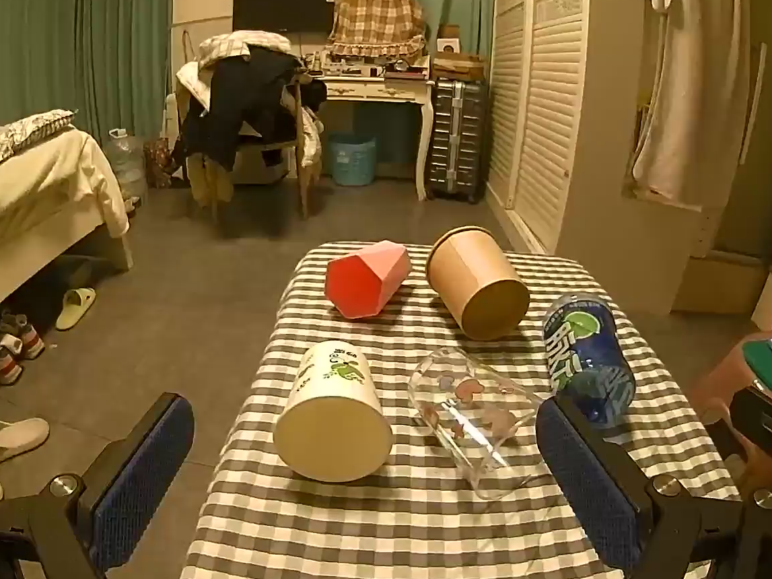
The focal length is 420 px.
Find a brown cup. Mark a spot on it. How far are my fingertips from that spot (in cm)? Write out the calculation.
Where the fingertips would meet: pixel (364, 386), depth ≈ 13.1 cm
Brown cup: pixel (475, 281), depth ≈ 36.5 cm
Ahead = object depth - fingertip depth = 36.5 - 13.1 = 23.4 cm
Right of the fingertips ≈ 9.9 cm
Down from the fingertips ≈ -3.2 cm
Straight-line distance = √(ahead² + right² + down²) = √(23.4² + 9.9² + (-3.2)²) = 25.6 cm
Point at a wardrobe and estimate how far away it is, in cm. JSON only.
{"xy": [539, 44], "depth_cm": 153.6}
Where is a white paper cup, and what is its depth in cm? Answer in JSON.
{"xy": [333, 433], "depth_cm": 23.1}
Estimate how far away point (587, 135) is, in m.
1.10
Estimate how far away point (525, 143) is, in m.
1.81
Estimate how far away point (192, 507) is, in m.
0.70
